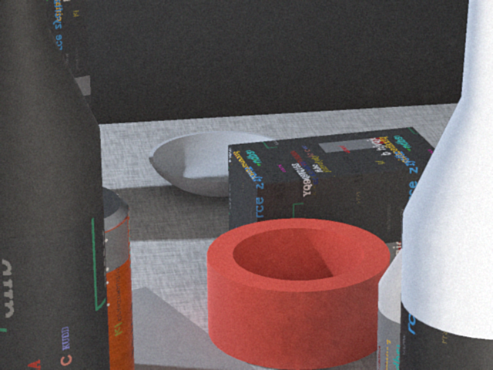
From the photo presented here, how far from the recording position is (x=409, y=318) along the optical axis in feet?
2.426

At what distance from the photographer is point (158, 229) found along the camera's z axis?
1.212m

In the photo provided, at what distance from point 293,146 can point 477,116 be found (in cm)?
45.1

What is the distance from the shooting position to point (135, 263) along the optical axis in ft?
3.808

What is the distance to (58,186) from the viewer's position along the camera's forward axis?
0.813 metres

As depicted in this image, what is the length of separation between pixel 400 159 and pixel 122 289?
24.7 cm

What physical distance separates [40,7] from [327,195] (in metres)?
0.343

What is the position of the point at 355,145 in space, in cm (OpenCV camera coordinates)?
(6.9, -2.5, 115.7)

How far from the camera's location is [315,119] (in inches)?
55.69

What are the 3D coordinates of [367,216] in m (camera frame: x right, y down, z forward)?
(0.075, 0.019, 1.122)

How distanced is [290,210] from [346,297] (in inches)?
4.40

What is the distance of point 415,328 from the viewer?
0.736 m

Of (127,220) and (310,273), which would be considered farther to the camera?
(310,273)

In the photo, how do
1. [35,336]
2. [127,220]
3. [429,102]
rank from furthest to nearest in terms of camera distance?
[429,102] → [127,220] → [35,336]

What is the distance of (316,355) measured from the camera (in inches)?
40.03

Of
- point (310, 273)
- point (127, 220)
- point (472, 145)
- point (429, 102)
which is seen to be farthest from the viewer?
point (429, 102)

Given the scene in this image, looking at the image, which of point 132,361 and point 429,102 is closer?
point 132,361

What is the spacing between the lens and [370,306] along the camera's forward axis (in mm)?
1024

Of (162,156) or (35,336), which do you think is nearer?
(35,336)

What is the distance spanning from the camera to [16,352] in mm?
836

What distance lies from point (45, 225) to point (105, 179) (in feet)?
1.582

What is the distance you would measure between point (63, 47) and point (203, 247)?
0.158m

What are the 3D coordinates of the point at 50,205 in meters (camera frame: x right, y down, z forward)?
(-0.088, 0.009, 0.814)
